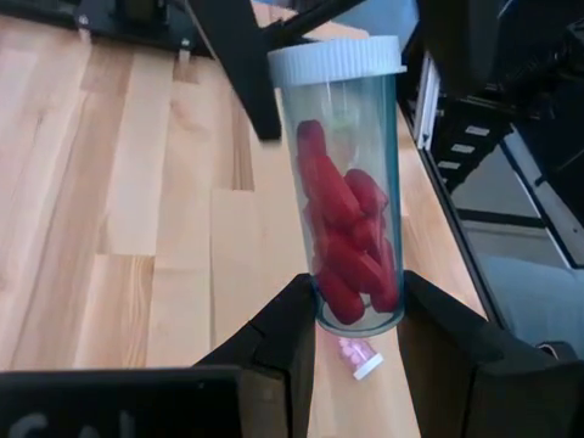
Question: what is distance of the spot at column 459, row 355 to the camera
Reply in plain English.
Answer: The distance between the lens and the spot at column 459, row 355 is 6.2 centimetres.

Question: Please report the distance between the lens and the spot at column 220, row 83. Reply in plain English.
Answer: Relative to the camera, the spot at column 220, row 83 sits at a depth of 48.7 centimetres.

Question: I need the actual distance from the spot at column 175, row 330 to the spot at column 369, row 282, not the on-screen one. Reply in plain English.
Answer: Going straight from the spot at column 175, row 330 to the spot at column 369, row 282 covers 24.5 centimetres.

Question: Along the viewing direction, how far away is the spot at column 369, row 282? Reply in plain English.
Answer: From the viewpoint of this photo, the spot at column 369, row 282 is 8.5 centimetres away.

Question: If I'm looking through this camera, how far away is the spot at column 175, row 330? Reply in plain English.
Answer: The depth of the spot at column 175, row 330 is 29.6 centimetres.

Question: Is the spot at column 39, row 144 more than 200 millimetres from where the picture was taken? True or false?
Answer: True.

